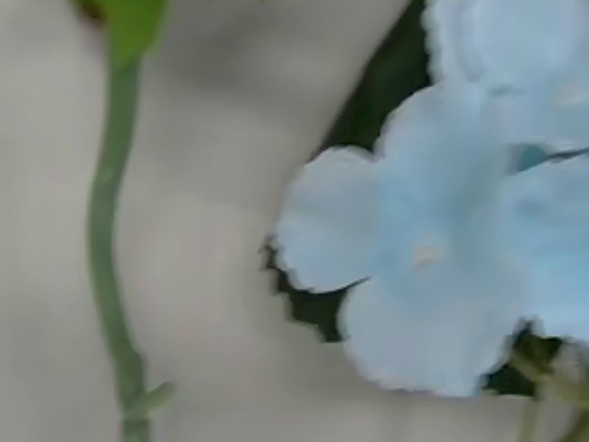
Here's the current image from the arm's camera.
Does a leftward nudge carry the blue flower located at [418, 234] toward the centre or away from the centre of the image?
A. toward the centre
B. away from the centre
A.
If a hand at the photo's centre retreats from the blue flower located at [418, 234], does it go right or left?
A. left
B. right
A.
